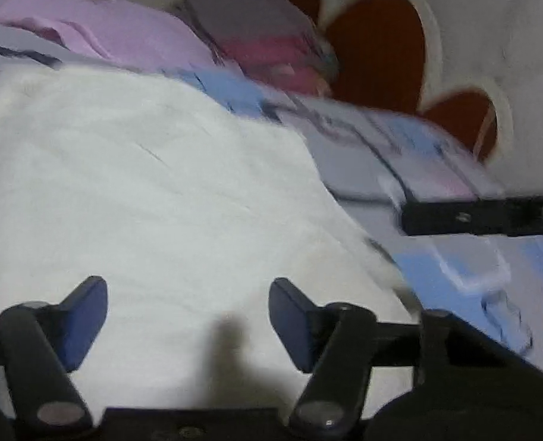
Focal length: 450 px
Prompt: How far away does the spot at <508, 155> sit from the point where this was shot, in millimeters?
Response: 1406mm.

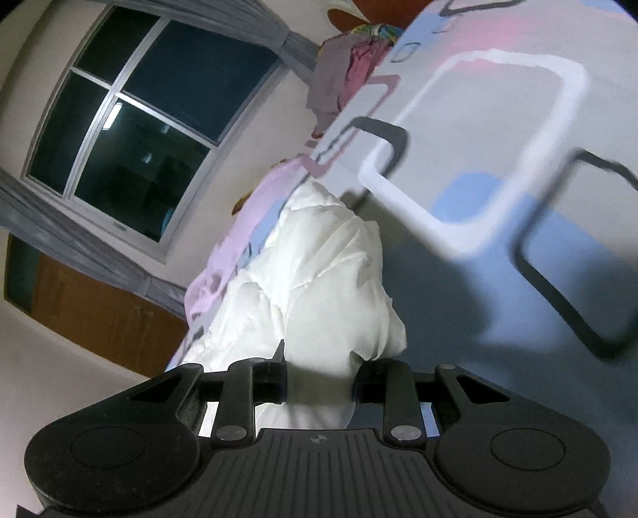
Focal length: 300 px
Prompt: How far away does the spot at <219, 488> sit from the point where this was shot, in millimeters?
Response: 41mm.

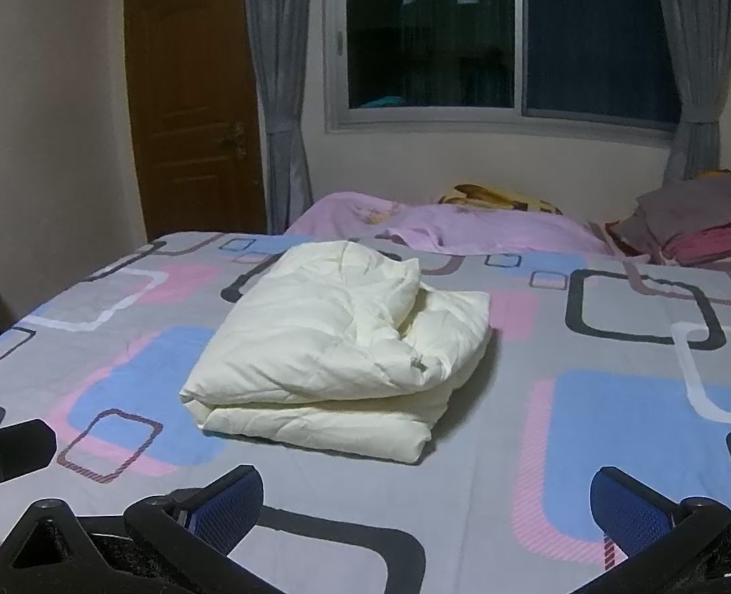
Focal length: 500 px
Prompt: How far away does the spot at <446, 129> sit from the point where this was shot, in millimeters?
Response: 2228mm.

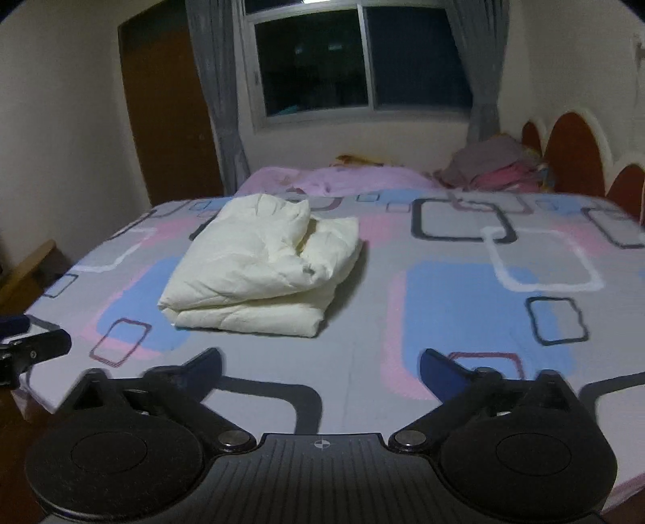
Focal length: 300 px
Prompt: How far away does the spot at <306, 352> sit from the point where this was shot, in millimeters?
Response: 341mm.

